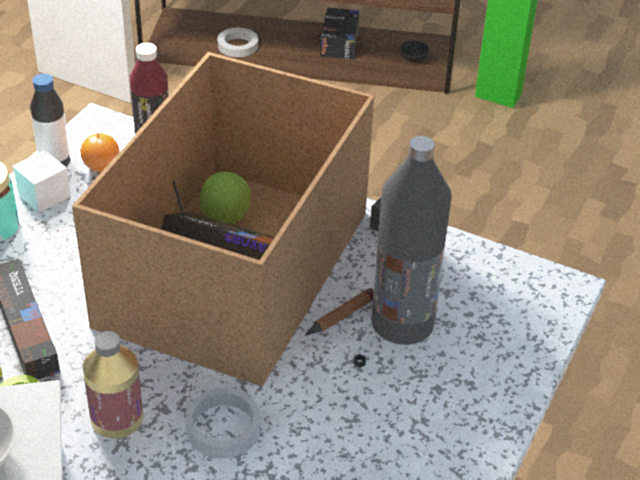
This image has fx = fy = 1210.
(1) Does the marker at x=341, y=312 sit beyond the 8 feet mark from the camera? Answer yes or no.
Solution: no
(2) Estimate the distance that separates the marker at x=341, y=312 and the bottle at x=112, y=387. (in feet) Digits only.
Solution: 1.2
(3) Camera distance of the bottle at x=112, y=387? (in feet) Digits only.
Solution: 4.7
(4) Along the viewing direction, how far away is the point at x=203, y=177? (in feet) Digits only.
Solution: 6.1
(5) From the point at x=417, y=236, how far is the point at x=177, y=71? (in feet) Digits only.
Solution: 6.4
